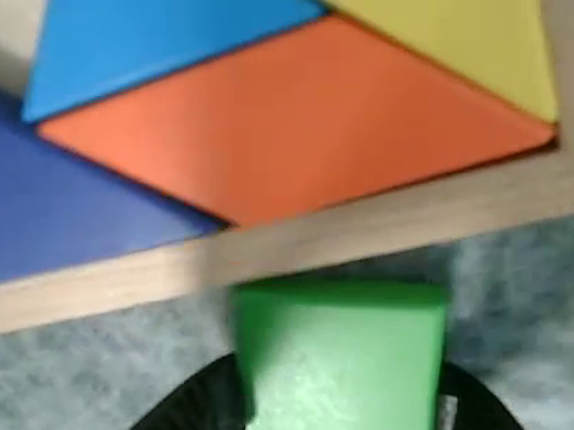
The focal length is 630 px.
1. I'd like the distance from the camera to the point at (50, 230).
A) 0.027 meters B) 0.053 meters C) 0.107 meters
C
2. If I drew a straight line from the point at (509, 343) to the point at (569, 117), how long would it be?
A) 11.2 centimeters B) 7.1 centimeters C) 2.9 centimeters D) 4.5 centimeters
D
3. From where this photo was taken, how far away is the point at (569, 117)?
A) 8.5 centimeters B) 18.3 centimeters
A
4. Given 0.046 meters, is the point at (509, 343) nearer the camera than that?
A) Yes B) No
B
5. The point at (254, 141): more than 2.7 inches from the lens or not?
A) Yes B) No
A
